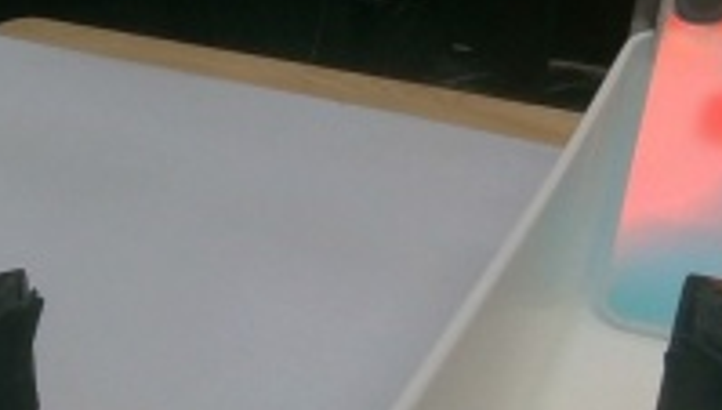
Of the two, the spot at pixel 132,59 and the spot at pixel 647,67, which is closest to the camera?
The spot at pixel 647,67

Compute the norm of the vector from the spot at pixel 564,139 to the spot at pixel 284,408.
29.3 cm

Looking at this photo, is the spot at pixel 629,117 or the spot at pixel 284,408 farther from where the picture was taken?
The spot at pixel 629,117

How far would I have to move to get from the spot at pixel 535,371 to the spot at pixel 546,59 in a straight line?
161.5 cm

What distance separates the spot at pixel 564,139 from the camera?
49.6 cm

